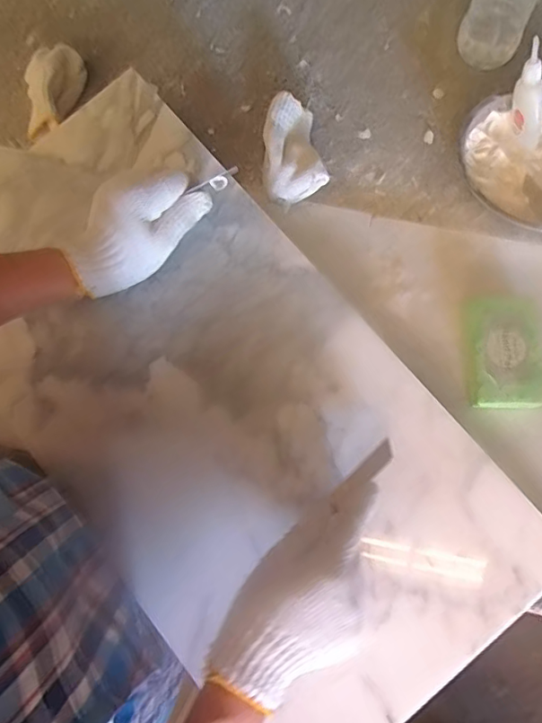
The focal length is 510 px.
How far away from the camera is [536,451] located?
1.441 ft

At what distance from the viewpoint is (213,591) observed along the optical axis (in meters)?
0.419

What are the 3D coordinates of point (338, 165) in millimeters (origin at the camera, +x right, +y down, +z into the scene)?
(73, -207, 532)

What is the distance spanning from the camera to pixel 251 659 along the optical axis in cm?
33.0

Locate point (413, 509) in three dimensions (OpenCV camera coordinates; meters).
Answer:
(0.119, 0.123, 0.424)

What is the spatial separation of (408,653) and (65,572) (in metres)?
0.283

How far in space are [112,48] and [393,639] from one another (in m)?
0.676

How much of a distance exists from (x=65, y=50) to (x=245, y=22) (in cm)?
20.6

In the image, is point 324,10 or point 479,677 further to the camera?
point 479,677

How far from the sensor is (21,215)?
0.494 meters

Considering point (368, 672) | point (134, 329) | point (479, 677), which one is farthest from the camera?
point (479, 677)

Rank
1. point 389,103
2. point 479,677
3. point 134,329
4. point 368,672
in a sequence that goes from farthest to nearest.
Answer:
point 479,677 > point 389,103 > point 134,329 > point 368,672

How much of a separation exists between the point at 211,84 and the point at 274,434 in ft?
1.319

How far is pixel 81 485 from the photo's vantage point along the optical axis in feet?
1.510

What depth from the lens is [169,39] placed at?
58.7cm

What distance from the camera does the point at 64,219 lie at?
0.486 m

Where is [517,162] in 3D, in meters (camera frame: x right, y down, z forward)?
(0.239, -0.193, 0.483)

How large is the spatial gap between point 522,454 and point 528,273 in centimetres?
16.9

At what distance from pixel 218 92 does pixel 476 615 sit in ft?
1.876

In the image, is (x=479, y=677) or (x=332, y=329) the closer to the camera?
(x=332, y=329)

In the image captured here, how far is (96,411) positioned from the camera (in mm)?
461

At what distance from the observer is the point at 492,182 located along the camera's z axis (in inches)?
18.53

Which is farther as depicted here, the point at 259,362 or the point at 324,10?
the point at 324,10
